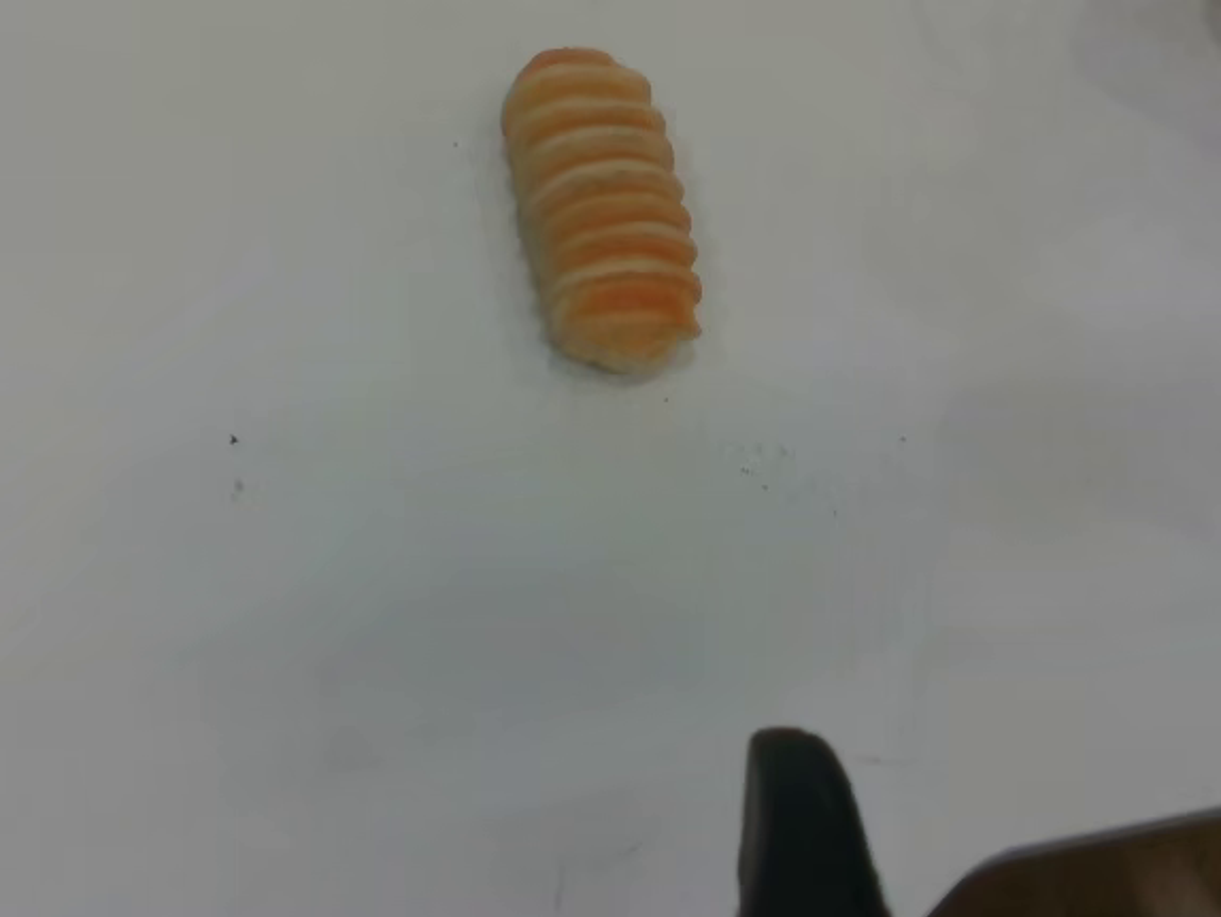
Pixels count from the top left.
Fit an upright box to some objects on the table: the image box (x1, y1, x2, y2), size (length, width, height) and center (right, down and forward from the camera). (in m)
- orange bread roll: [502, 49, 702, 372], [0.139, 0.060, 0.042], [-0.004, -0.094, 0.513] m

